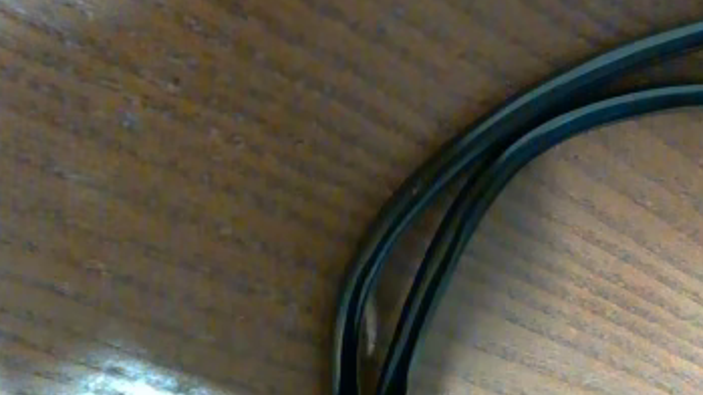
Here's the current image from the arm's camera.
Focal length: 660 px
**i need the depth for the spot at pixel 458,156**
From where the picture was taken, the spot at pixel 458,156 is about 8.6 centimetres away.

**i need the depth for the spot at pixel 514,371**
From where the picture was taken, the spot at pixel 514,371 is about 10.2 centimetres away.

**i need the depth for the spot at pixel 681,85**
From where the picture was taken, the spot at pixel 681,85 is about 9.0 centimetres away.

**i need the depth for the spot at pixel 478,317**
From where the picture was taken, the spot at pixel 478,317 is about 9.7 centimetres away.

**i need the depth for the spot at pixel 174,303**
From where the picture was taken, the spot at pixel 174,303 is about 8.6 centimetres away.

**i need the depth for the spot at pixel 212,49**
From where the picture was taken, the spot at pixel 212,49 is about 7.6 centimetres away.

